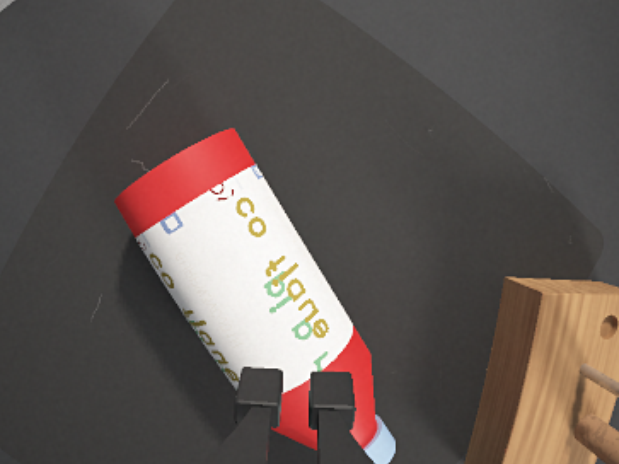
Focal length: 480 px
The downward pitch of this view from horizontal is 81°.
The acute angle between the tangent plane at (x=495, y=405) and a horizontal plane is 90°.
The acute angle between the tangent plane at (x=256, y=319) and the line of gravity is 90°.
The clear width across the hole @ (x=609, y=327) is 0.5 in.
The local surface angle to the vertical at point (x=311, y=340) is 64°.
